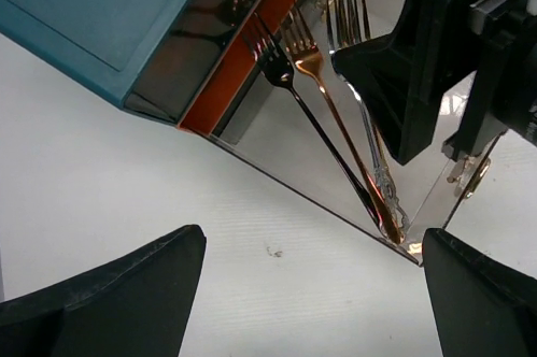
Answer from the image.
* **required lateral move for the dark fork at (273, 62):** left
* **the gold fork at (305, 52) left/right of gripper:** left
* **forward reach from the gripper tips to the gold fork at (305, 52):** 224 mm
